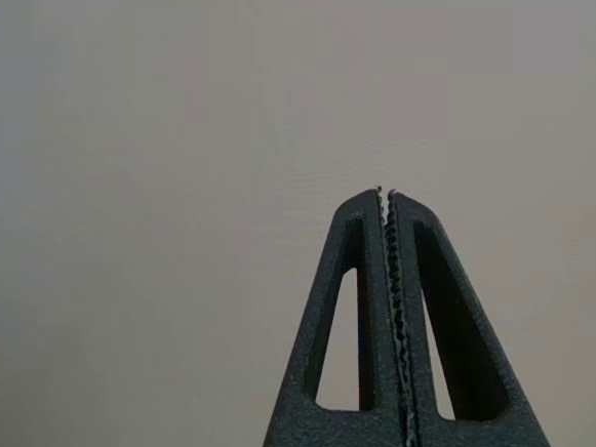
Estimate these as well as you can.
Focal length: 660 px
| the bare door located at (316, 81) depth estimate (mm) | 476 |
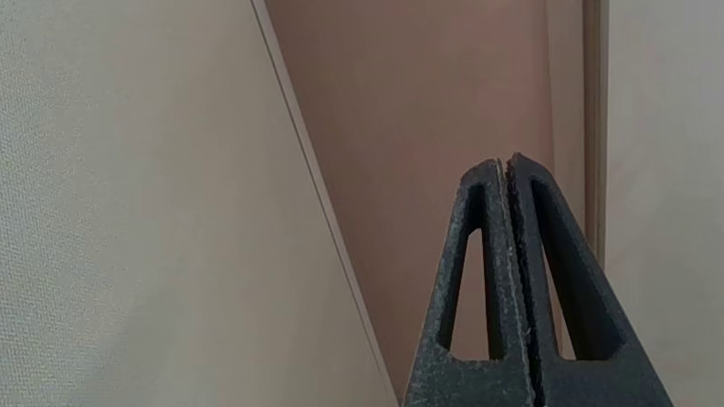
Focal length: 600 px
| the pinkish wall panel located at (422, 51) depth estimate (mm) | 592 |
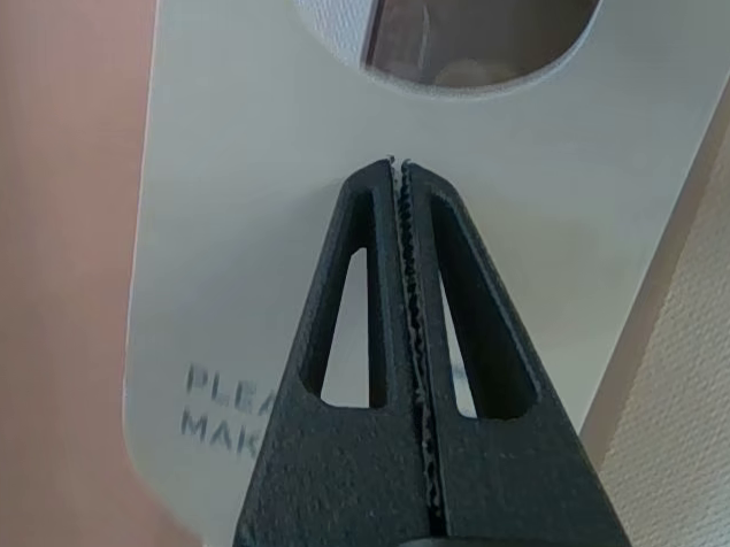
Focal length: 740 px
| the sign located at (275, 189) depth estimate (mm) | 140 |
